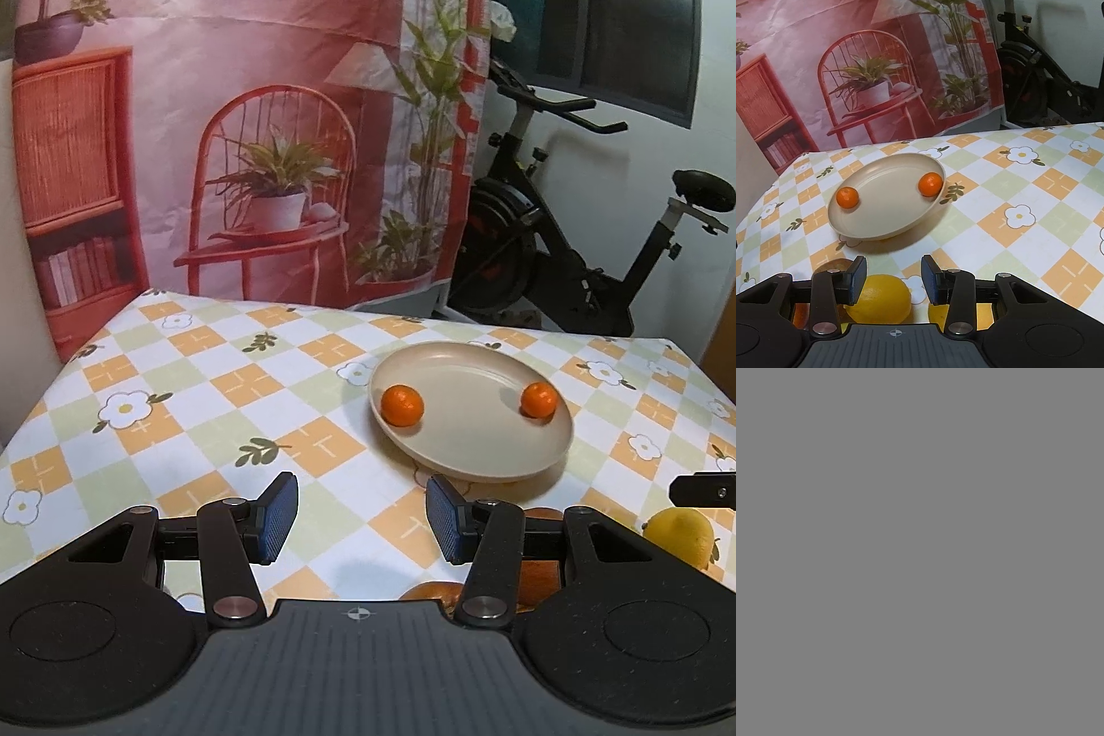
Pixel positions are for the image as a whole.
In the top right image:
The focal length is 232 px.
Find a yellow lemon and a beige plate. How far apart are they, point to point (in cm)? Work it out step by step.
Yellow lemon: at (880, 298), depth ≈ 19.3 cm
Beige plate: at (884, 219), depth ≈ 34.3 cm
Gap in the image plane ≈ 6.3 cm
Depth gap = 34.3 − 19.3 = 15.0 cm
Total distance = √(gap in the image plane² + depth gap²) = √(6.3² + 15.0²) = 16.3 cm
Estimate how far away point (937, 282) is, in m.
0.101
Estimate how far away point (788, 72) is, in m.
0.702
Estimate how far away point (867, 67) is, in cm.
81.0
